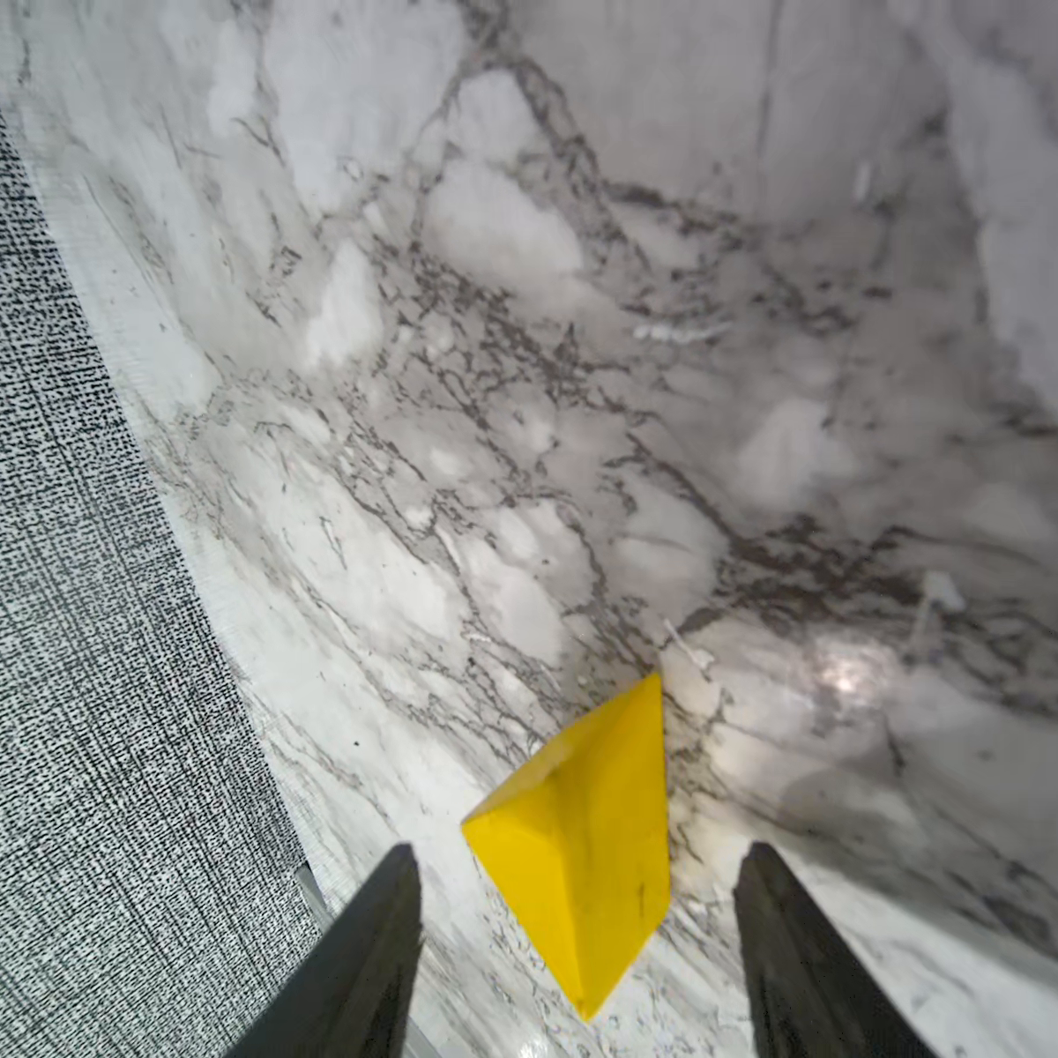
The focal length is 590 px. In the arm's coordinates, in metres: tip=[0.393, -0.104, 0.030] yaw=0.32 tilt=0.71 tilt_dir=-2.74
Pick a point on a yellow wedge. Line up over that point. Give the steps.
Yellow wedge: at (582, 852)
Where the gripper would land: (586, 864)
Offset right in the picture ≈ -0.002 m
Offset up in the picture ≈ 0.002 m
Picture right, in the arm's axes = (cos(yaw), sin(yaw)) = (cos(0.32), sin(0.32)) = (0.949, 0.315)
Picture up, in the arm's axes = (-sin(yaw), cos(yaw)) = (-0.315, 0.949)
Move = offset right × picture right + offset up × picture up = -0.002 × (0.949, 0.315) + 0.002 × (-0.315, 0.949) = (-0.003, 0.001) m
Target = tip + move = (0.393, -0.104) + (-0.003, 0.001) = (0.390, -0.103) m
Distance to move = √((-0.003)² + 0.001²) = 0.003 m
Lined up before the move (within 0.02 m)? 0.003 < 0.02, so yes
